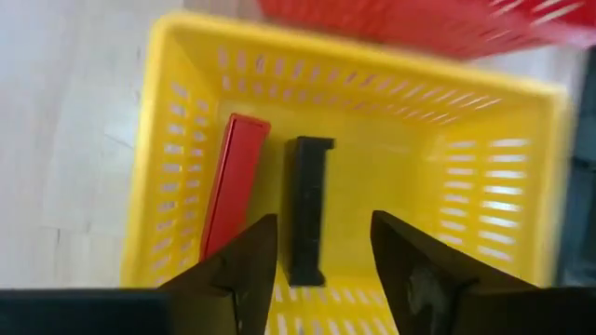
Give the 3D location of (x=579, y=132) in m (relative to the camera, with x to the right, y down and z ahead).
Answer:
(0.165, -0.023, 0.176)

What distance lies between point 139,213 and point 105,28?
0.105 meters

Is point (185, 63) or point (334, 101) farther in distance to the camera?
point (334, 101)

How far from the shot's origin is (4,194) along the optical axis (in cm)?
13.8

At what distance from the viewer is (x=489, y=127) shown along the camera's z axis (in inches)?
5.49

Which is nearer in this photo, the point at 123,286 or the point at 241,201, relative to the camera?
the point at 123,286

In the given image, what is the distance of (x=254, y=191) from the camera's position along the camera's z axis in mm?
151

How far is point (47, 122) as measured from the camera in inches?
5.50

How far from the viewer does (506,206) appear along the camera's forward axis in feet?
0.425

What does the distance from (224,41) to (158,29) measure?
0.020 m

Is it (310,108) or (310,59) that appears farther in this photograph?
(310,108)

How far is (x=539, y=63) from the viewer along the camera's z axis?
18.1 centimetres

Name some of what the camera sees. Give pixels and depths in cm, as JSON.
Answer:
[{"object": "yellow tray", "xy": [484, 159], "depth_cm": 14.1}]

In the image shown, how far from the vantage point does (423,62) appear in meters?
0.105

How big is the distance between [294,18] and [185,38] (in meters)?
0.075

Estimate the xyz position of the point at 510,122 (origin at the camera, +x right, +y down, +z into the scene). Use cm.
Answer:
(9.2, -2.1, 13.0)

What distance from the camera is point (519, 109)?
0.126 m

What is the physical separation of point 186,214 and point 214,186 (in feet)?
0.067
